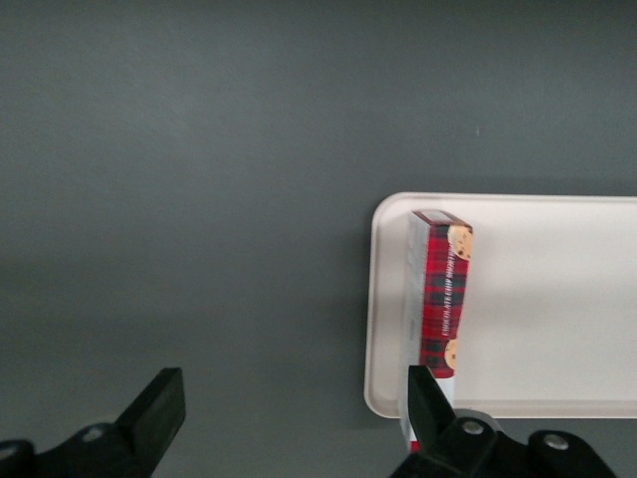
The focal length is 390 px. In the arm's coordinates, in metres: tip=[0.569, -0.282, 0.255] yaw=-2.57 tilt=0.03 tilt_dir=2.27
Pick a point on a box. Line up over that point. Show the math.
Box: at (440, 299)
Where the gripper would land: (307, 248)
Error right in the image ≈ 0.110 m
Error up in the image ≈ -0.022 m
Image right, in the arm's axes = (cos(yaw), sin(yaw)) = (cos(-2.57), sin(-2.57)) = (-0.841, -0.541)
Image up, in the arm's axes = (-sin(yaw), cos(yaw)) = (0.541, -0.841)
Move = error right · image right + error up · image up = 0.110 · (-0.841, -0.541) + (-0.022) · (0.541, -0.841) = (-0.104, -0.041) m
Goal = tip + move = (0.569, -0.282) + (-0.104, -0.041) = (0.465, -0.323) m
Length of the move = √((-0.104)² + (-0.041)²) = 0.112 m
Lined up before the move (within 0.02 m)? 0.112 ≥ 0.02, so no
